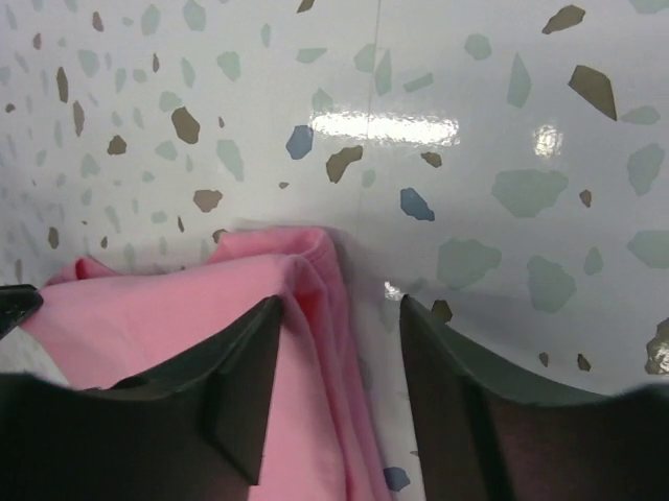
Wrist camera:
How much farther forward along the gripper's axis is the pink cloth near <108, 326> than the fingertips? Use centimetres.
2.8cm
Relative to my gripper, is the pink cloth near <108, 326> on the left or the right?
left
